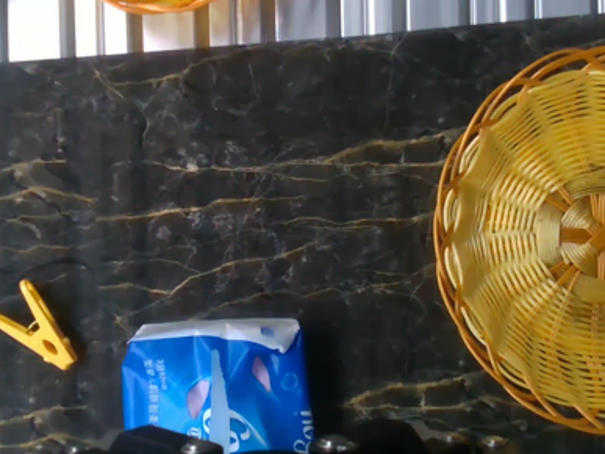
What is the depth value of point [530, 219] in inches? 16.4
What is the depth value of point [72, 412] in inches? 16.3
What is the depth value of point [524, 259] in inches? 16.4
What is the depth value of point [0, 93] in inches? 16.3
What is the depth value of point [272, 337] in inches? 15.2
What is the depth value of point [50, 86] in inches? 16.4
